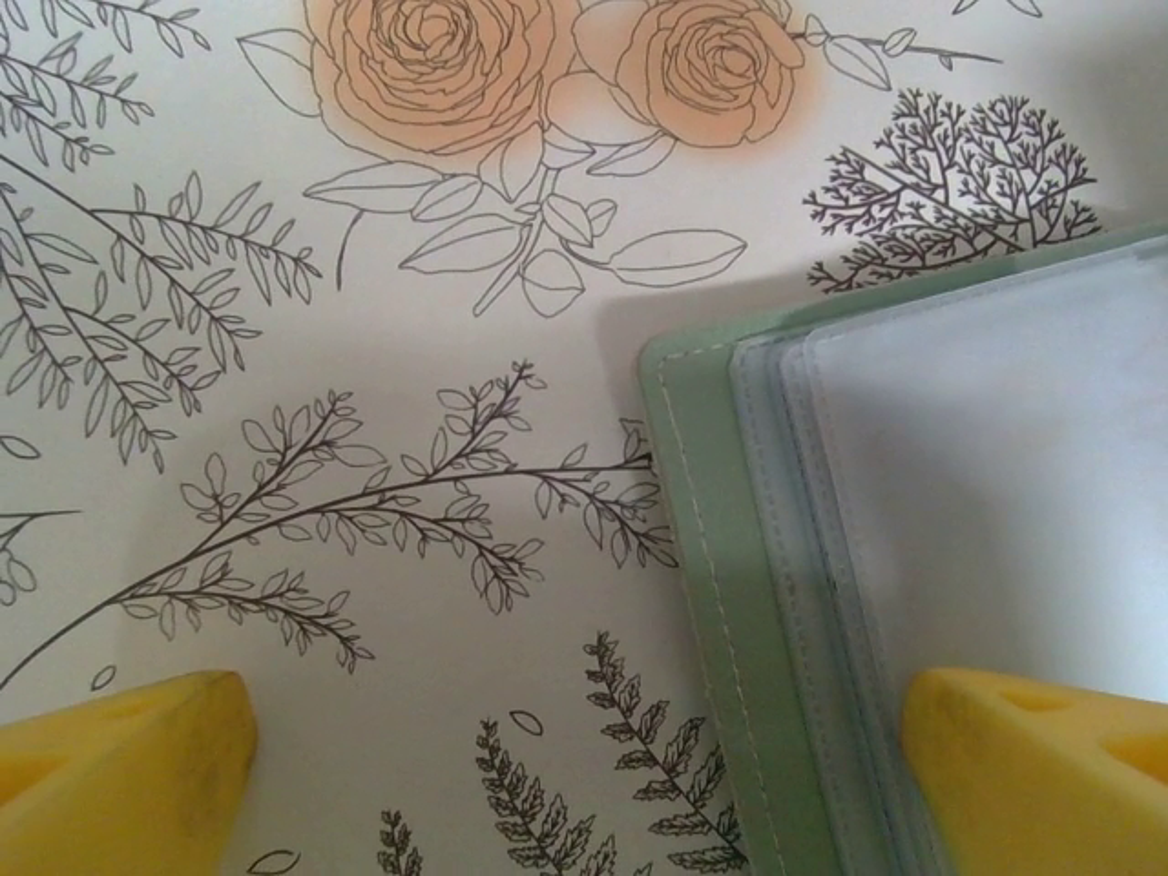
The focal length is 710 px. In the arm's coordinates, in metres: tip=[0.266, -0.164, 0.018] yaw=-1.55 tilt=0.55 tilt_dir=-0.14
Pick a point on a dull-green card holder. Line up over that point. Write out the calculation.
Dull-green card holder: pixel (752, 646)
Spot straight below the gripper: (599, 686)
Gap right in the image ~ 0.021 m
Gap up in the image ~ 0.005 m
Image right, in the arm's axes = (cos(yaw), sin(yaw)) = (cos(-1.55), sin(-1.55)) = (0.021, -1.000)
Image up, in the arm's axes = (-sin(yaw), cos(yaw)) = (1.000, 0.021)
Move = gap right * image right + gap up * image up = 0.021 * (0.021, -1.000) + 0.005 * (1.000, 0.021) = (0.005, -0.021) m
Target = tip + move = (0.266, -0.164) + (0.005, -0.021) = (0.271, -0.185) m
Length of the move = sqrt(0.005**2 + (-0.021)**2) = 0.022 m
Lined up before moving (within 0.02 m)? 0.022 >= 0.02, so no
